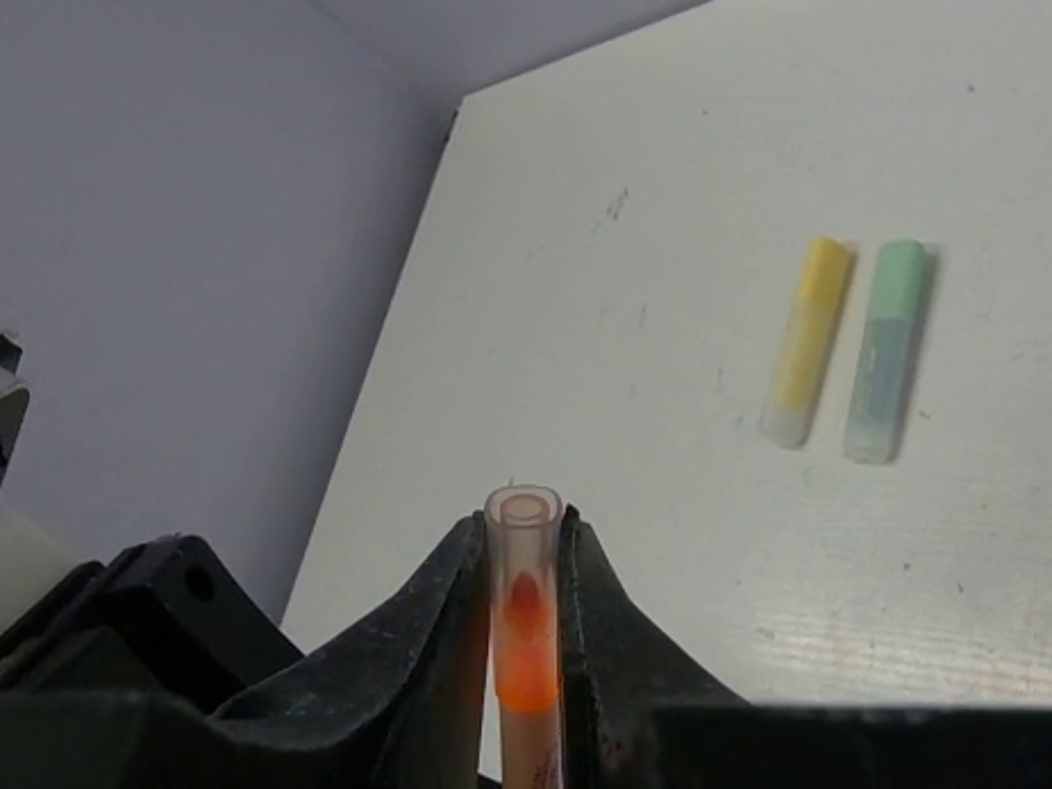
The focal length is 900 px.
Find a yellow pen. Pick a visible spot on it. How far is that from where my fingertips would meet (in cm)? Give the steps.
Where the fingertips would meet: at (522, 547), depth ≈ 14.9 cm
Yellow pen: at (812, 328), depth ≈ 48.1 cm
Ahead = object depth − fingertip depth = 48.1 − 14.9 = 33.2 cm
Right of the fingertips ≈ 14.4 cm
Down from the fingertips ≈ -7.6 cm
Distance = √(ahead² + right² + down²) = √(33.2² + 14.4² + (-7.6)²) = 37.0 cm
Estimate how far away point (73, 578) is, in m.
0.179
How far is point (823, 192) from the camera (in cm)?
52.6
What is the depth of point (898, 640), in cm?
40.1
